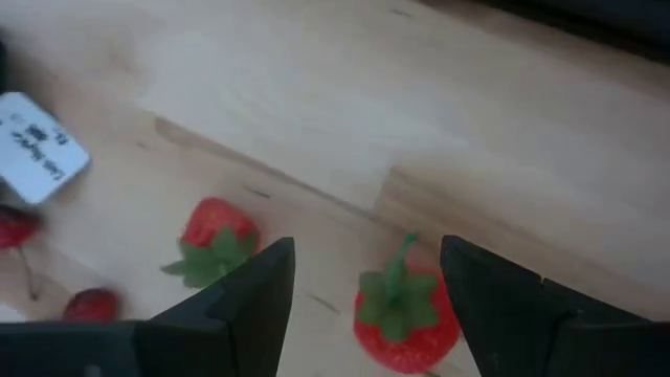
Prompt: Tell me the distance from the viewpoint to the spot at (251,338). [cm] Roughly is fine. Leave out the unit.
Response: 7

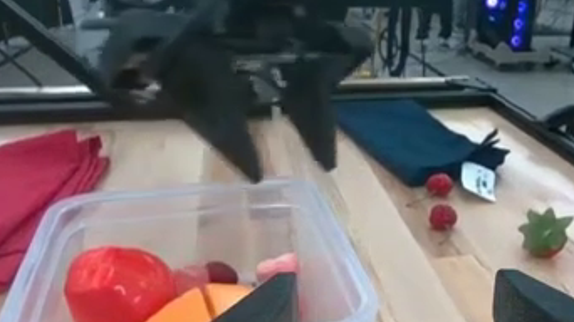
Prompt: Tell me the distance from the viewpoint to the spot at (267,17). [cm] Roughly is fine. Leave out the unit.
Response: 34

